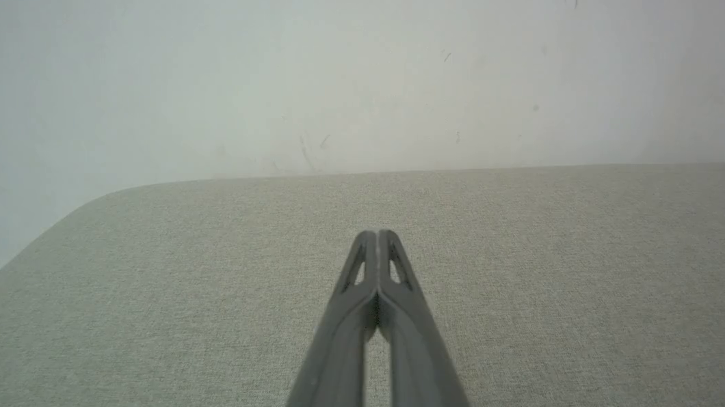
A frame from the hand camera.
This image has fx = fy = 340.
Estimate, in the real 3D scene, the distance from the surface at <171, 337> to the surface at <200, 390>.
5.2 centimeters
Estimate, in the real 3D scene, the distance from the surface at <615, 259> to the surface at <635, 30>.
41.7 centimeters
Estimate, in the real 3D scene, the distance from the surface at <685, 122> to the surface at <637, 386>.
59.4 centimeters
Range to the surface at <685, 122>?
53.0 centimeters
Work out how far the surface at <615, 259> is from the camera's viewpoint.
25.6 centimeters
